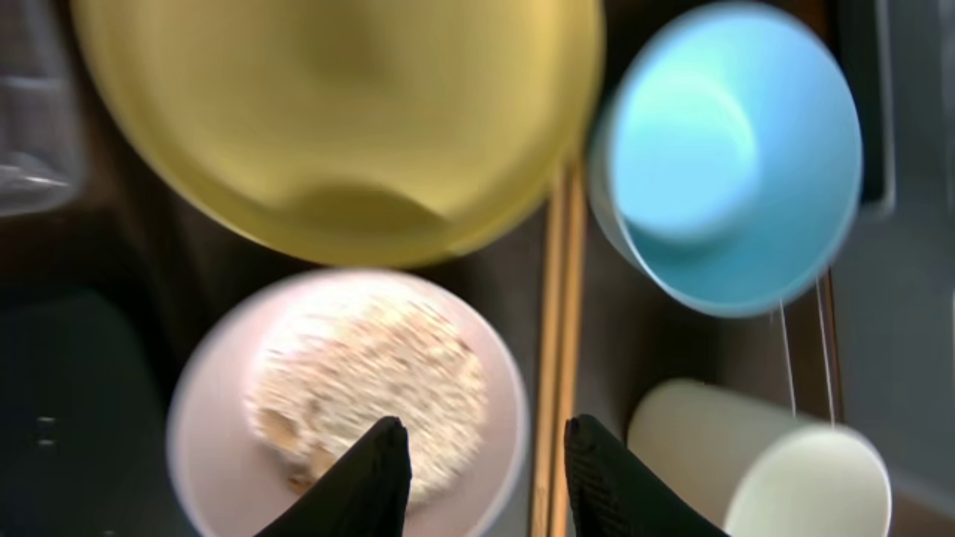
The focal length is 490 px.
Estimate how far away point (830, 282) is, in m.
0.270
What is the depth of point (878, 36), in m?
0.239
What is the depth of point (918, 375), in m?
0.259
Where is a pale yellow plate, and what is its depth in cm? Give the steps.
Position in the image: (363, 126)
Opposite edges: (126, 132), (582, 132)
Size in the image = 582 - 126 = 456 px
True size: about 17.0 cm
Distance from the camera = focal length * true size / size in the image = 490 * 17.0 / 456 = 18.3 cm
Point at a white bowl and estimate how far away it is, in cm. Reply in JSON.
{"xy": [230, 484], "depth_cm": 18.1}
